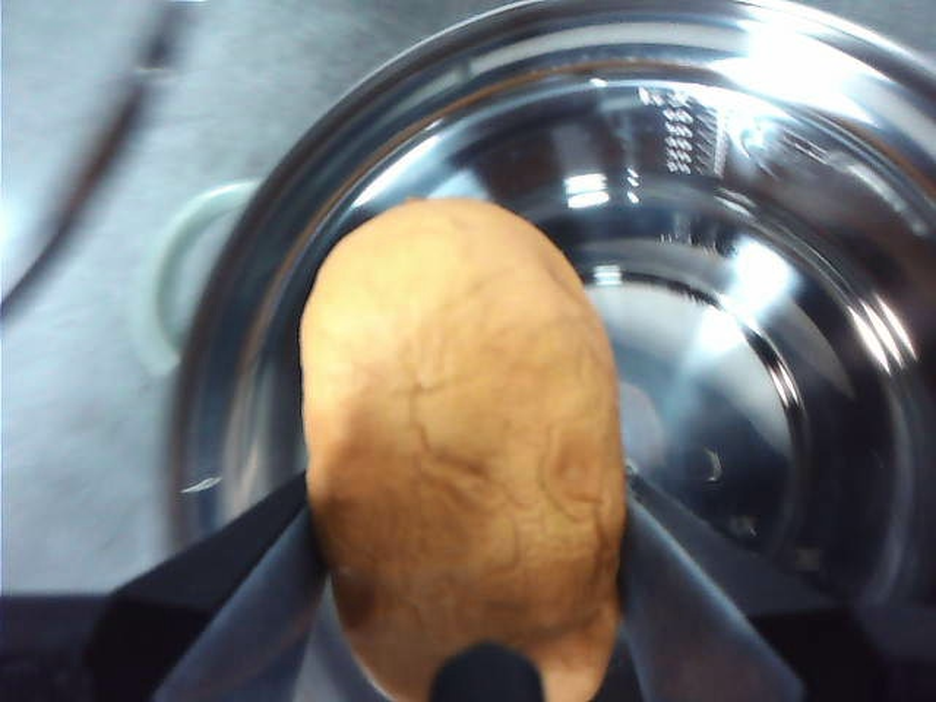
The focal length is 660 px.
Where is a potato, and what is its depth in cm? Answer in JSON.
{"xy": [459, 454], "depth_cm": 9.3}
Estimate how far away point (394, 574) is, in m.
0.10
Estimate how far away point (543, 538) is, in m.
0.09
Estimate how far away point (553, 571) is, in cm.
9.4
